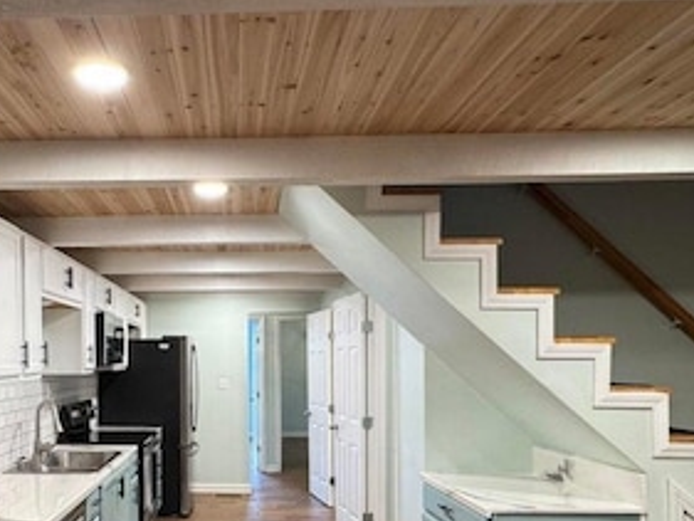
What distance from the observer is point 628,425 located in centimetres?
309

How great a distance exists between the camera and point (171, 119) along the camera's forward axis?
7.55ft

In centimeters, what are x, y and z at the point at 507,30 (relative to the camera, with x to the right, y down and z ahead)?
(37, -56, 191)

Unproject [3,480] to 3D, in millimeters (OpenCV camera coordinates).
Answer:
(-1909, 1214, 3170)

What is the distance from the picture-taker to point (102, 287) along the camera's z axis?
15.9ft

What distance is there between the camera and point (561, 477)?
11.4 ft

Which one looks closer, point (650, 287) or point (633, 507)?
point (633, 507)

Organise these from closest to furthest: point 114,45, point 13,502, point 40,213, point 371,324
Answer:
1. point 114,45
2. point 13,502
3. point 40,213
4. point 371,324

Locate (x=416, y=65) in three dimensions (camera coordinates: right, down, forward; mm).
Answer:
(161, -530, 2056)

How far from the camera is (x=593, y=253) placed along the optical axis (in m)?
4.22

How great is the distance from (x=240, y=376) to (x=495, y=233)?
407cm

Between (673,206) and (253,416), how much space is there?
209 inches

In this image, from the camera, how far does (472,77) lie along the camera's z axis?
219 centimetres

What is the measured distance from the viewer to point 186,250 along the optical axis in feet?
16.4

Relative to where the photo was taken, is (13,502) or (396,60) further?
(13,502)

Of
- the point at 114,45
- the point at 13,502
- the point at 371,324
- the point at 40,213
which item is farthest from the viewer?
the point at 371,324

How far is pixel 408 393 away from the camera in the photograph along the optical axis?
408 centimetres

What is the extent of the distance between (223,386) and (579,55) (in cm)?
588

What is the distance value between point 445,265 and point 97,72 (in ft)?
5.74

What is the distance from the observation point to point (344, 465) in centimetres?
568

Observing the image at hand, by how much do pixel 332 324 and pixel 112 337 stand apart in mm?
2068

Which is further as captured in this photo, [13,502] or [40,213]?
[40,213]

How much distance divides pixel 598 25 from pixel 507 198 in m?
2.27
